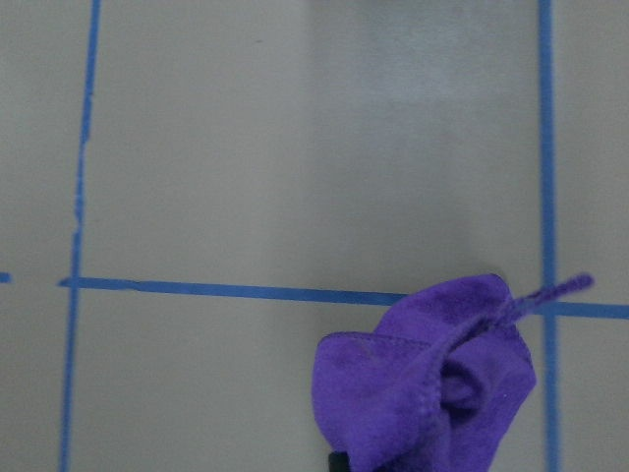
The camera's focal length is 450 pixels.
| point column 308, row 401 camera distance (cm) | 36.4 |
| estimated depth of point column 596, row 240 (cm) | 32.8 |
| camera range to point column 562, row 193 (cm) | 33.5 |
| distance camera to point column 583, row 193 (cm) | 33.2 |
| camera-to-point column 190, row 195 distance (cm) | 40.0 |
